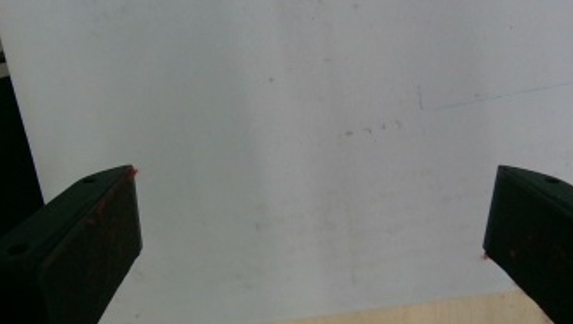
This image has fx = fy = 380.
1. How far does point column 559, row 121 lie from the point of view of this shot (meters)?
Depth: 0.238 m.
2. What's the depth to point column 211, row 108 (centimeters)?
It's about 24.5 cm away.
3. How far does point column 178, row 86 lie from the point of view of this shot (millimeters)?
I'd say 244 mm.
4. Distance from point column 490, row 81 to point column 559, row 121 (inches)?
About 2.0 in apart.
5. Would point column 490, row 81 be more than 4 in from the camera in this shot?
yes
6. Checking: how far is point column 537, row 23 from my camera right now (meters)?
Close to 0.229 m.
